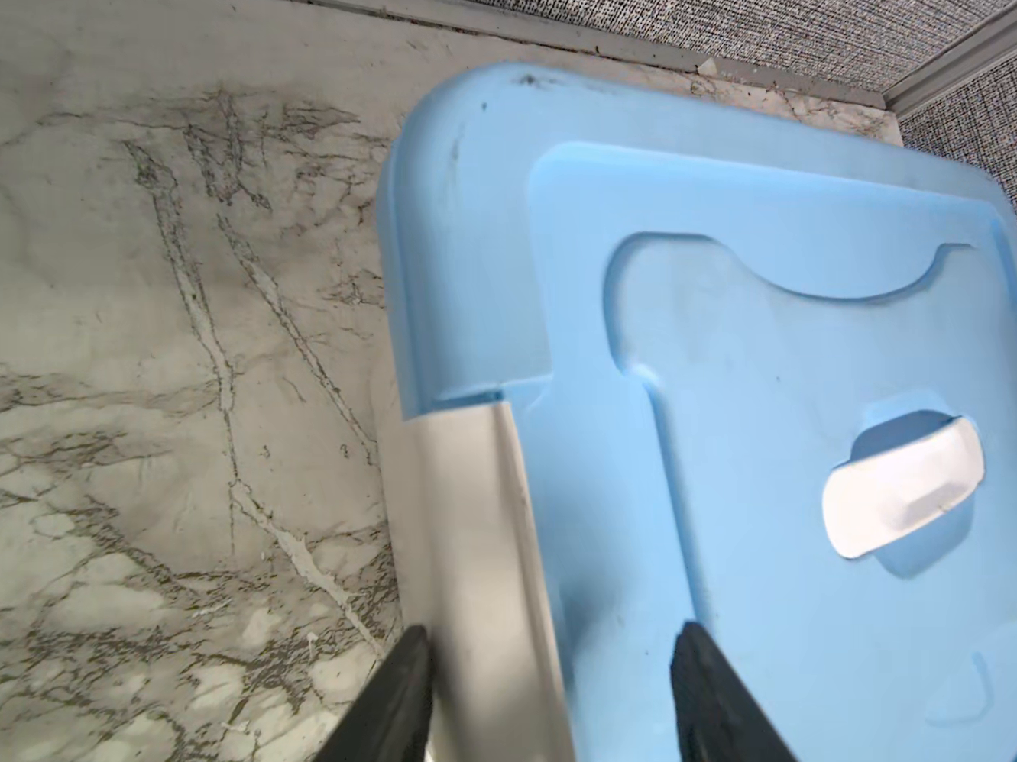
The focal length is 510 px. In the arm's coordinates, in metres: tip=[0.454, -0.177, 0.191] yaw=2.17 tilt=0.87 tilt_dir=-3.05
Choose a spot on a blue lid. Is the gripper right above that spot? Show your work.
Blue lid: pixel (721, 288)
Where the gripper would land: (547, 659)
Error right in the image ≈ 0.056 m
Error up in the image ≈ 0.080 m
Image right, in the arm's axes = (cos(yaw), sin(yaw)) = (cos(2.17), sin(2.17)) = (-0.564, 0.826)
Image up, in the arm's axes = (-sin(yaw), cos(yaw)) = (-0.826, -0.564)
Move = error right × image right + error up × image up = 0.056 × (-0.564, 0.826) + 0.080 × (-0.826, -0.564) = (-0.098, 0.001) m
New position = tip + move = (0.454, -0.177) + (-0.098, 0.001) = (0.356, -0.176) m
Distance to move = √((-0.098)² + 0.001²) = 0.098 m
Lined up (within 0.02 m)? 0.098 ≥ 0.02, so no
